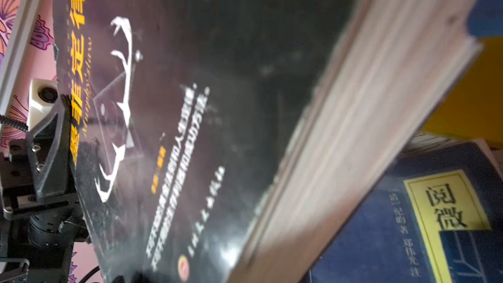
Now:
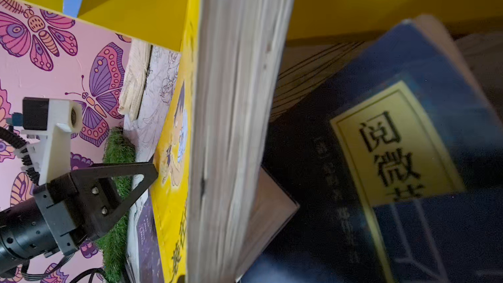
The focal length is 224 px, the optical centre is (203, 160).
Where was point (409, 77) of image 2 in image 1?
[467, 168]
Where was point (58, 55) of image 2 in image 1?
hidden
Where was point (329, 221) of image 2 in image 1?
[395, 246]
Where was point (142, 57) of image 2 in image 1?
hidden
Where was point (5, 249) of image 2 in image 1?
moved
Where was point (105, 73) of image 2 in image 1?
hidden
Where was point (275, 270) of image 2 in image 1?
[345, 276]
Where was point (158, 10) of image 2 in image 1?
hidden
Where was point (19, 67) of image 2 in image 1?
hidden
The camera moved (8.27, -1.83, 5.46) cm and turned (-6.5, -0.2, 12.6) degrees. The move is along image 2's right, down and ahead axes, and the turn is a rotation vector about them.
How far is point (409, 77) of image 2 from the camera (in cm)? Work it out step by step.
Match in image 1: (467, 168)
Lens distortion: small, but non-square pixels can throw off triangulation
Estimated depth ≈ 7.4 cm
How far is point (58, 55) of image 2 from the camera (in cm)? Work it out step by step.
Match in image 1: hidden, so can't triangulate
Estimated depth ≈ 54.3 cm
